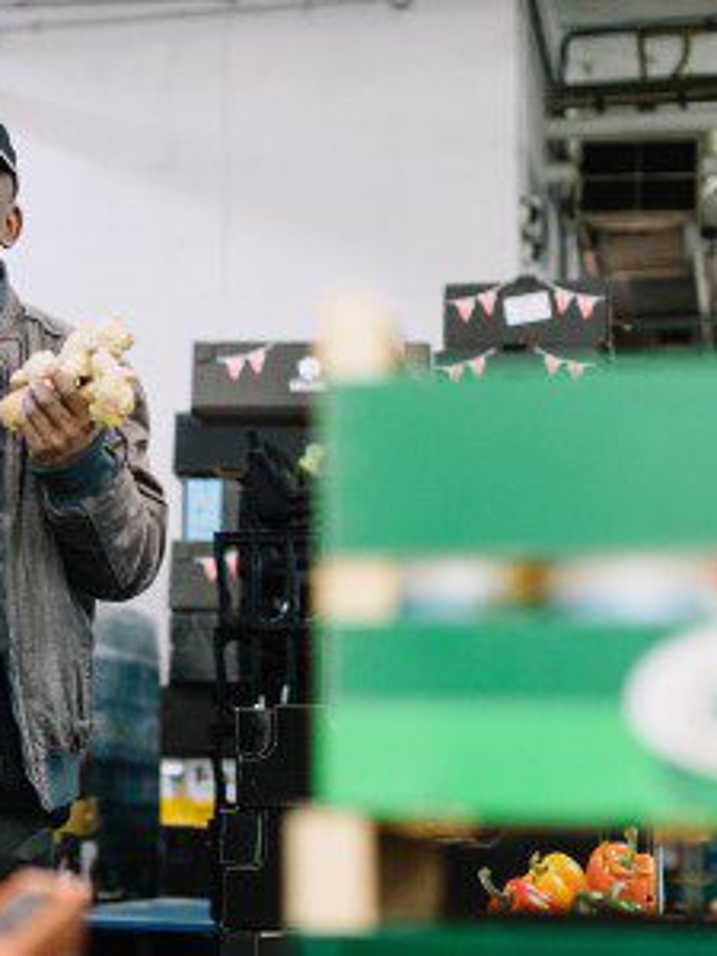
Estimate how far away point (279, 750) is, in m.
4.535
